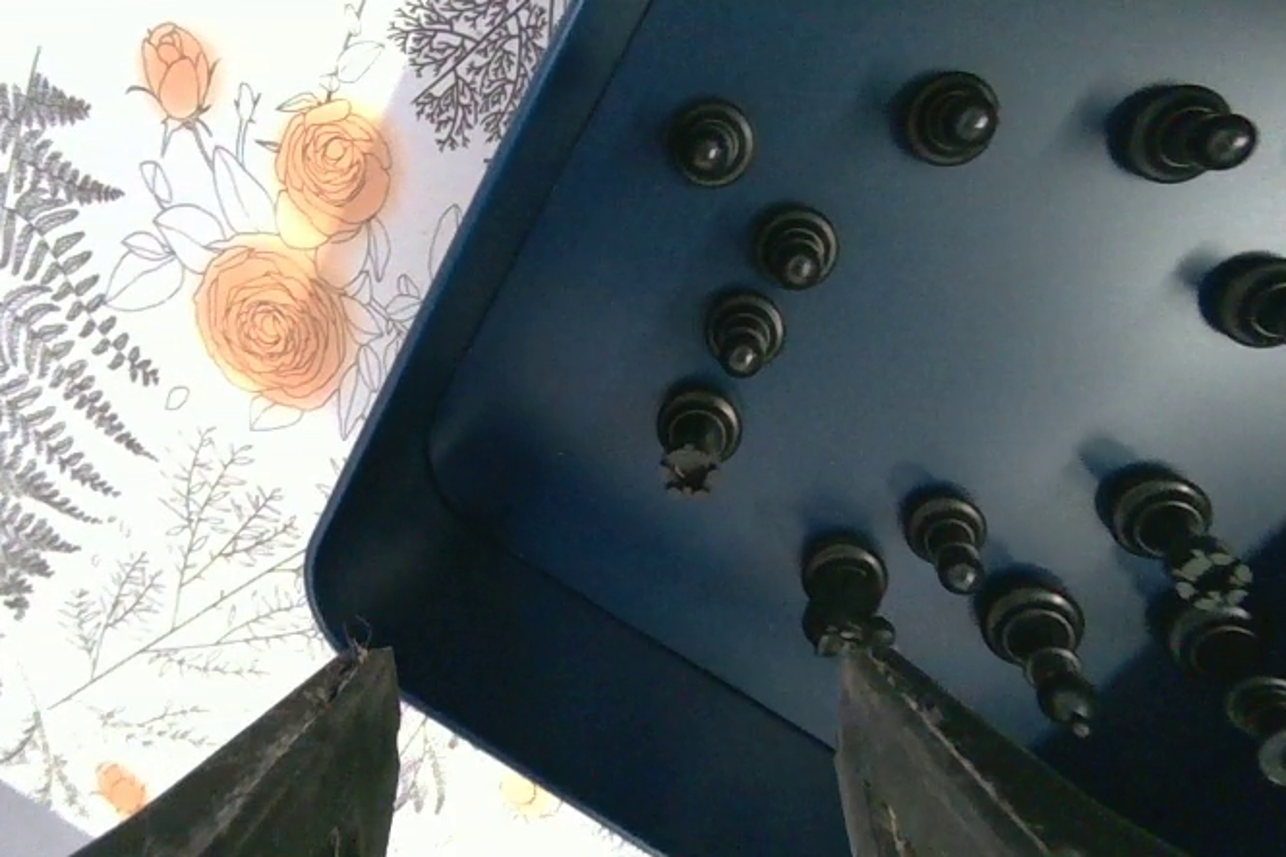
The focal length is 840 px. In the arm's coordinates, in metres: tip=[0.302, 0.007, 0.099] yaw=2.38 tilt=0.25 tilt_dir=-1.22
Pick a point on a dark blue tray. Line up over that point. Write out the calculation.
Dark blue tray: at (1002, 360)
Going straight down, the gripper lands at: (692, 466)
Error right in the image ≈ 0.057 m
Error up in the image ≈ 0.016 m
Image right, in the arm's axes = (cos(yaw), sin(yaw)) = (cos(2.38), sin(2.38)) = (-0.724, 0.690)
Image up, in the arm's axes = (-sin(yaw), cos(yaw)) = (-0.690, -0.724)
Move = error right × image right + error up × image up = 0.057 × (-0.724, 0.690) + 0.016 × (-0.690, -0.724) = (-0.052, 0.028) m
Goal = tip + move = (0.302, 0.007) + (-0.052, 0.028) = (0.250, 0.035) m
Distance to move = √((-0.052)² + 0.028²) = 0.059 m
Lined up already (within 0.02 m)? 0.059 ≥ 0.02, so no
